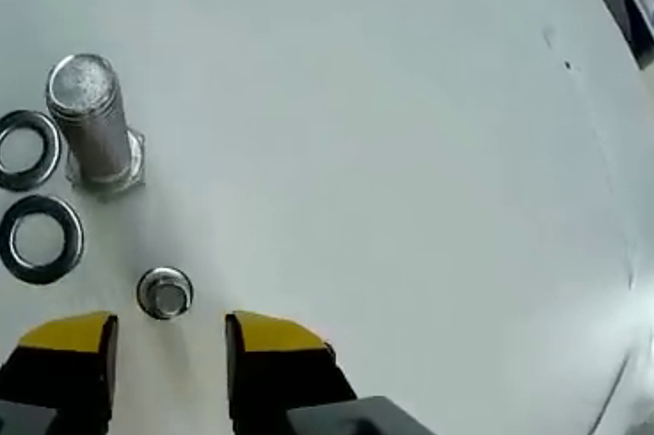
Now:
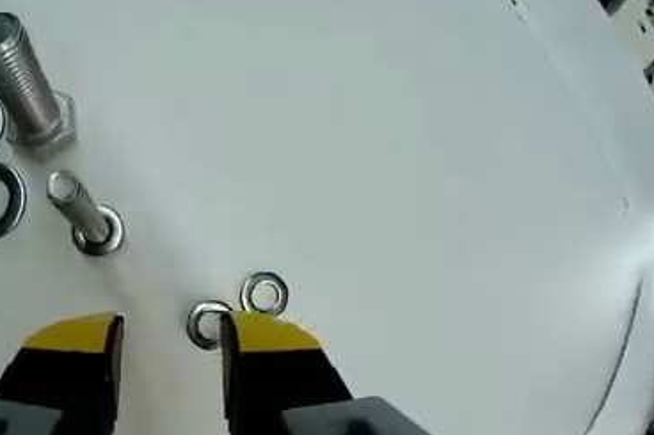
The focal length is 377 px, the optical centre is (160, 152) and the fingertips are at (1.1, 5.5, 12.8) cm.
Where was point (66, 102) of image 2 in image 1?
[138, 142]
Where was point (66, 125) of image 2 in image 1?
[137, 170]
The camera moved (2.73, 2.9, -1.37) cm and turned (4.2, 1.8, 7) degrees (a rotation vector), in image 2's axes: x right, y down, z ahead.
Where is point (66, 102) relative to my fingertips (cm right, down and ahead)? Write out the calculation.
In image 1: (138, 142)
Lens distortion: small
With the camera's turn undone = (138, 142) rotated by (-4.2, -1.8, -7) degrees = (127, 173)
Disparity in y = 173 - 102 = 71 px
Pixels from centre = 173 - 152 = 21 px
Depth = (focal length * move down - pixels from centre * move ahead) / disparity = (377 * 2.9 - 21 * (-1.37)) / 71 = (1093.3 - (-28.77)) / 71 = 1122.07 / 71 = 15.8 cm
Right of the camera = (x - centre x) * depth / focal length = (66 - 160) * 15.8 / 377 = -3.9 cm
Down from the camera = (y - centre y) * depth / focal length = (102 - 152) * 15.8 / 377 = -2.1 cm
Offset = (right, down, depth) - fingertips = (-3.9, -2.1, 15.8) - (1.1, 5.5, 12.8) = (-5.0, -7.6, 3.0) cm
Between the fingers? no
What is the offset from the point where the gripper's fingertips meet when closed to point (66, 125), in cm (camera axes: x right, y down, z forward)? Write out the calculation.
In image 1: (137, 170)
Lens distortion: small
With the camera's turn undone = (137, 170) rotated by (-4.2, -1.8, -7) degrees = (129, 201)
Disparity in y = 201 - 125 = 76 px
Pixels from centre = 201 - 152 = 49 px
Depth = (focal length * move down - pixels from centre * move ahead) / disparity = (377 * 2.9 - 49 * (-1.37)) / 76 = (1093.3 - (-67.13)) / 76 = 1160.43 / 76 = 15.3 cm
Right of the camera = (x - centre x) * depth / focal length = (66 - 160) * 15.3 / 377 = -3.8 cm
Down from the camera = (y - centre y) * depth / focal length = (125 - 152) * 15.3 / 377 = -1.1 cm
Offset = (right, down, depth) - fingertips = (-3.8, -1.1, 15.3) - (1.1, 5.5, 12.8) = (-4.9, -6.6, 2.5) cm
Between the fingers? no
